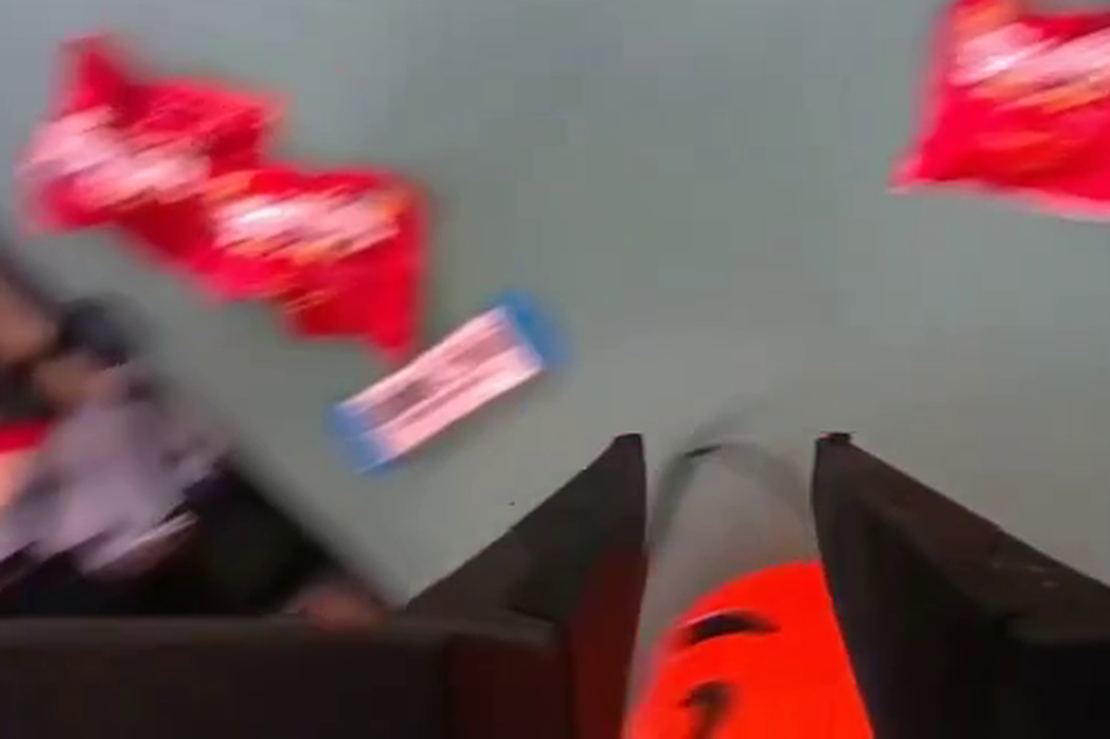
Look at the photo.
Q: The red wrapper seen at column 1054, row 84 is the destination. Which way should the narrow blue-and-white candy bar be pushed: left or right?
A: right
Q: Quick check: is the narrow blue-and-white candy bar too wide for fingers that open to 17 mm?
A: yep
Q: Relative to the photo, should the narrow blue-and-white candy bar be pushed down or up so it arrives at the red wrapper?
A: up
